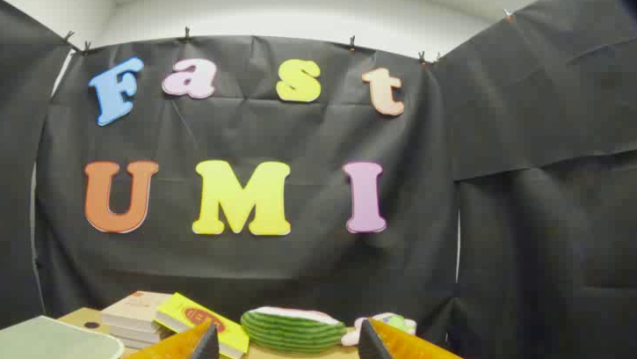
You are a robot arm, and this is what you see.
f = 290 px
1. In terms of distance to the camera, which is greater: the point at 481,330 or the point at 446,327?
the point at 446,327
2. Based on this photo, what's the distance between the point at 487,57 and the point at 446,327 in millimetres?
approx. 1310 millimeters
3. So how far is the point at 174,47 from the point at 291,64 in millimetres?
approx. 574 millimeters
